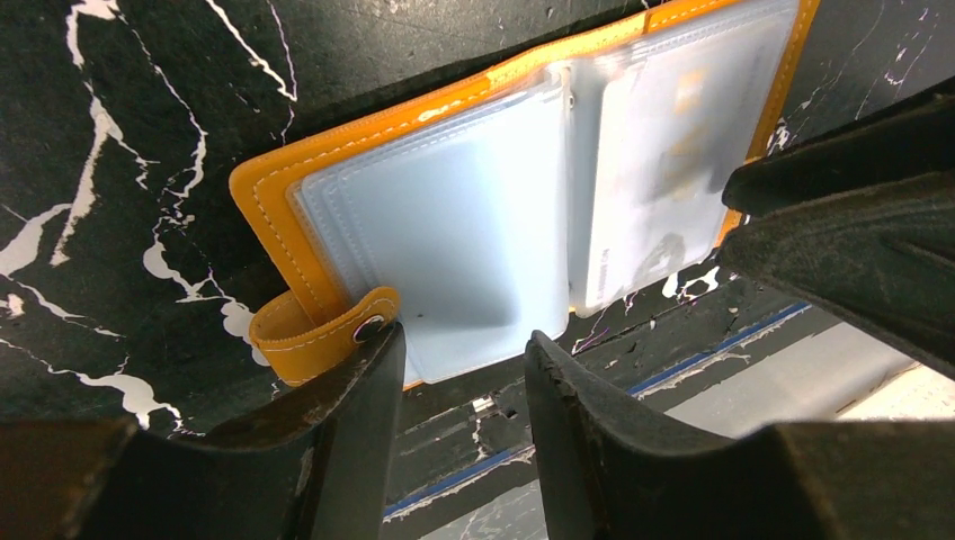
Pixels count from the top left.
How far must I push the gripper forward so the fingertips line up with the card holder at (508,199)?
0.5 inches
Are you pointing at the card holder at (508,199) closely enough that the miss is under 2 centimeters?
no
